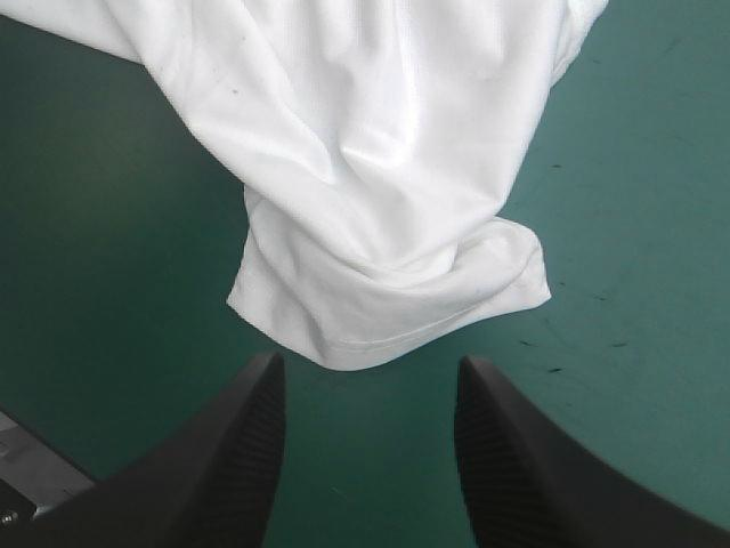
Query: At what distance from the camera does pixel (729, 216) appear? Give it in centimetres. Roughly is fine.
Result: 27 cm
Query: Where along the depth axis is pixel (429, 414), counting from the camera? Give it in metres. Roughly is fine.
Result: 0.28 m
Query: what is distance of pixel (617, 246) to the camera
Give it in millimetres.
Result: 278 mm
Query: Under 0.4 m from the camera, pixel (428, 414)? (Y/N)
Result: Y
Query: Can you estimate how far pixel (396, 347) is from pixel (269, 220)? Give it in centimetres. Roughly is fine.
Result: 9 cm
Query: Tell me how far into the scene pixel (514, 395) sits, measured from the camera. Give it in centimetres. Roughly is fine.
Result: 10 cm
